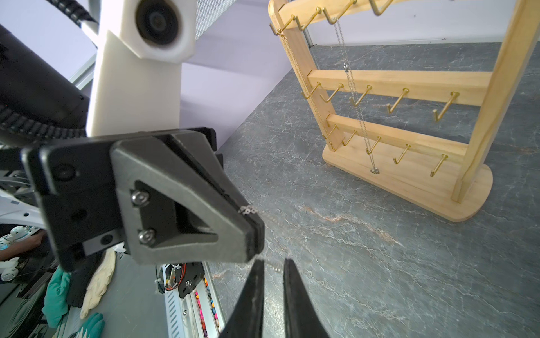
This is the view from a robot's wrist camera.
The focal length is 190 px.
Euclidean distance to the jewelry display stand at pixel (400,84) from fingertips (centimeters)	21
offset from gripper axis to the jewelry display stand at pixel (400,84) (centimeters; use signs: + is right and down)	13, -7
